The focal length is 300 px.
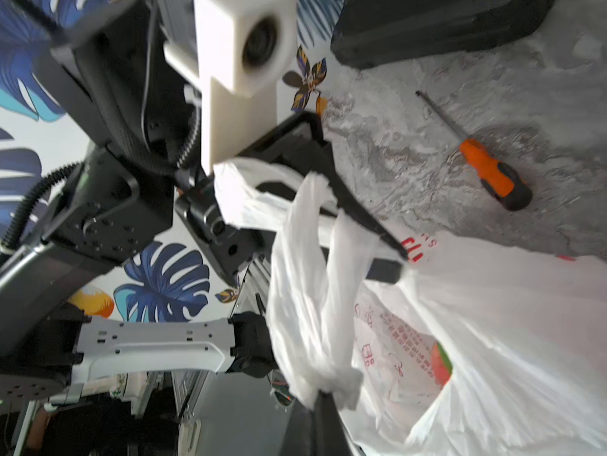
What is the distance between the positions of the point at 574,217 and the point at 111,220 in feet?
1.360

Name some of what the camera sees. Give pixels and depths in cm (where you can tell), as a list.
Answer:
- handle [309,295]
- orange screwdriver [494,176]: 32.1 cm

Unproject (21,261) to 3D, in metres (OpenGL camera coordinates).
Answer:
(-0.223, -0.025, -0.247)

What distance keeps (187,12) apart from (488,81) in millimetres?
408

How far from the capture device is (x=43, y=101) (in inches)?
20.69

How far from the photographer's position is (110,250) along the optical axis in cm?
25.1

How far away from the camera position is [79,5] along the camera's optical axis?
50.9cm

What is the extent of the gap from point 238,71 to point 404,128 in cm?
42.7

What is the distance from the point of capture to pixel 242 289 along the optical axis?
2.686 ft

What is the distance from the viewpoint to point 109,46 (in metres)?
0.172

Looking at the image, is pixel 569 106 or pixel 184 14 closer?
pixel 184 14

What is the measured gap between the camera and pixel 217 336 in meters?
0.451

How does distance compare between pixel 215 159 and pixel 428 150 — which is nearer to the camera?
pixel 215 159

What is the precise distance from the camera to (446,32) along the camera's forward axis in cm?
39.6

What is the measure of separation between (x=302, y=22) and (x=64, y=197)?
24.47 inches

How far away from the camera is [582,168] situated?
0.285 meters

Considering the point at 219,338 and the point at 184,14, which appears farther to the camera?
the point at 219,338

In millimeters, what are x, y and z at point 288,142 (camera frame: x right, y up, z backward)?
(-8, 43, -162)
